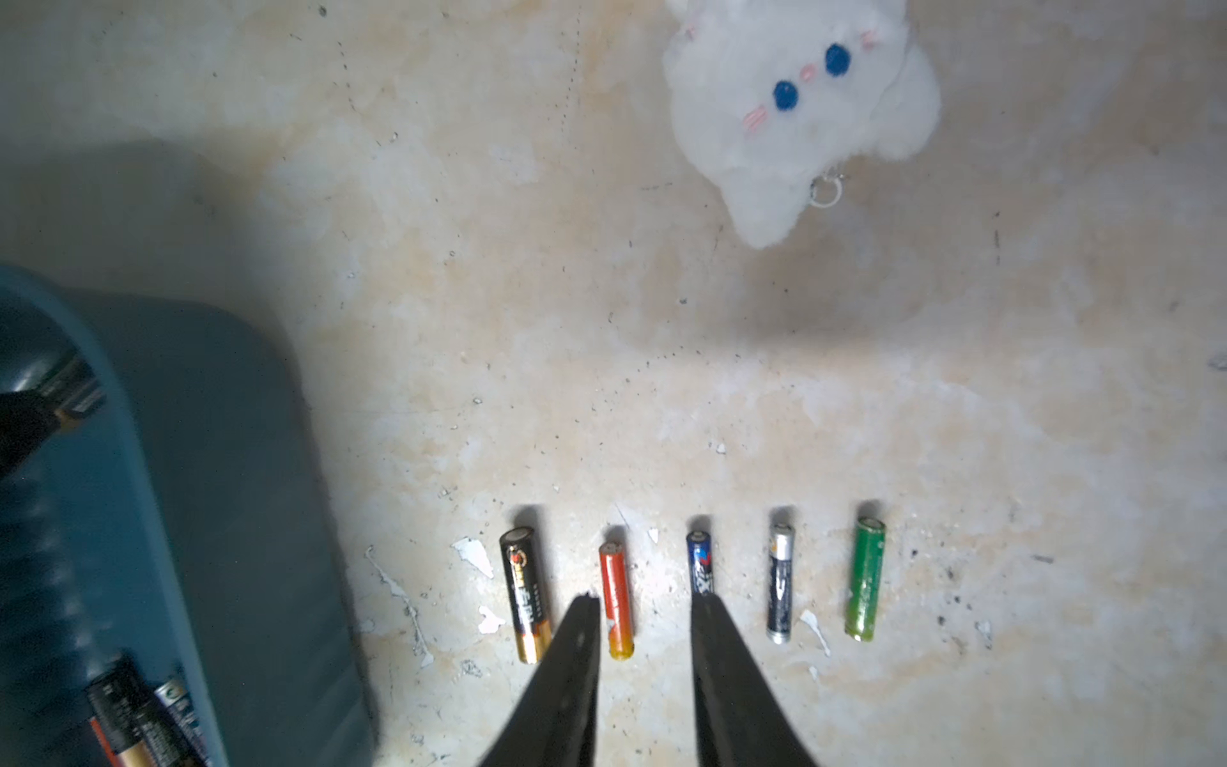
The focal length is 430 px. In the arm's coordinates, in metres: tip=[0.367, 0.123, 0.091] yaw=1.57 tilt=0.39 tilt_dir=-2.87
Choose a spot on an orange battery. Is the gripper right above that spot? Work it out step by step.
Orange battery: at (617, 600)
Going straight down, the gripper lands at: (658, 495)
Gap right in the image ≈ -0.015 m
Gap up in the image ≈ -0.038 m
Image right, in the arm's axes = (cos(yaw), sin(yaw)) = (cos(1.57), sin(1.57)) = (0.001, 1.000)
Image up, in the arm's axes = (-sin(yaw), cos(yaw)) = (-1.000, 0.001)
Move = gap right * image right + gap up * image up = -0.015 * (0.001, 1.000) + (-0.038) * (-1.000, 0.001) = (0.038, -0.015) m
Goal = tip + move = (0.367, 0.123) + (0.038, -0.015) = (0.405, 0.108) m
Length of the move = sqrt(0.038^2 + (-0.015)^2) = 0.041 m
Lined up (within 0.02 m)? 0.041 >= 0.02, so no
